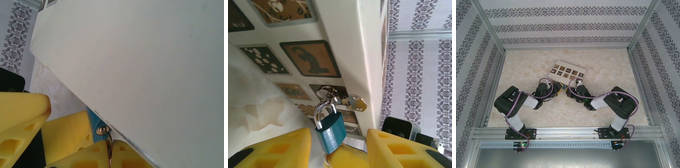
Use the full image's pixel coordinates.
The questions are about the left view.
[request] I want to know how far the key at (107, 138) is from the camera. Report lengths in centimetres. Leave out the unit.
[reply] 9.4
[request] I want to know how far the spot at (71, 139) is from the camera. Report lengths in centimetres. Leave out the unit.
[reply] 12.9
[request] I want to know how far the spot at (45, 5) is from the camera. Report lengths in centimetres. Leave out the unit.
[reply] 15.6
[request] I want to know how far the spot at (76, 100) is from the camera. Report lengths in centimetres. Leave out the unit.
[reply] 25.2
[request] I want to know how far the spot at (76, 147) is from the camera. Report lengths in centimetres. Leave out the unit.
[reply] 12.5
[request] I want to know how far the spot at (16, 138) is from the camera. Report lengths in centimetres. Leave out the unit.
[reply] 8.4
